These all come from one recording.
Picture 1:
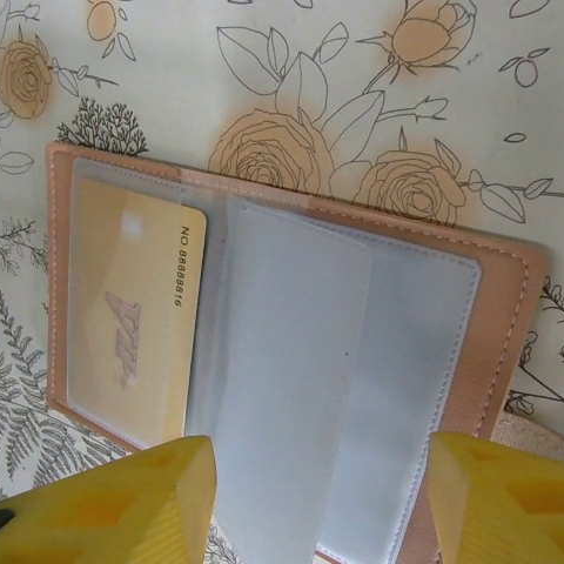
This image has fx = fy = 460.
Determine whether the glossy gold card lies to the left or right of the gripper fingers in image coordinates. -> Left
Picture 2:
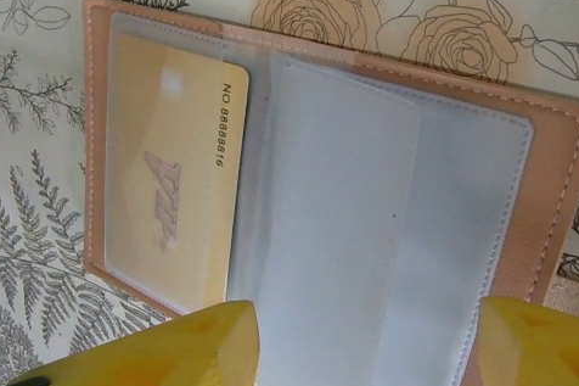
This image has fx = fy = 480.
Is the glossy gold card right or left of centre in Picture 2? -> Left
